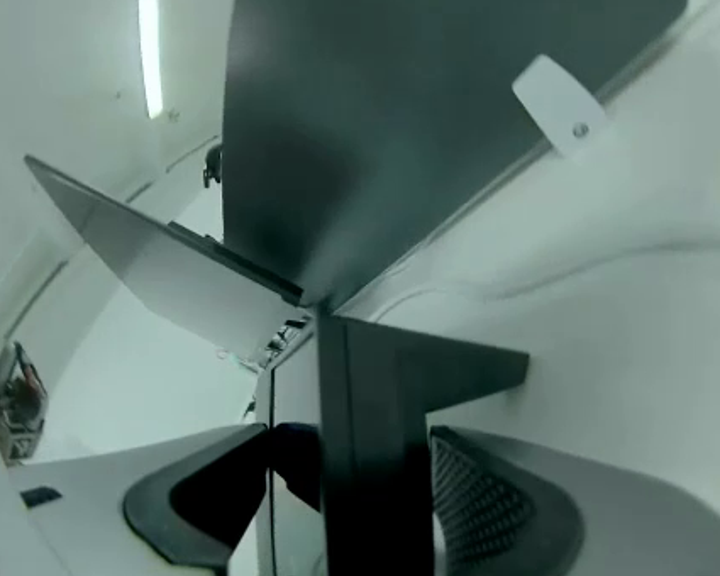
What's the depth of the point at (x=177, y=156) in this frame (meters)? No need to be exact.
3.1 meters
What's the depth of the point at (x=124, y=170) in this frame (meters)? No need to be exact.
2.3 meters
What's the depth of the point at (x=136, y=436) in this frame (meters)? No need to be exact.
1.5 meters
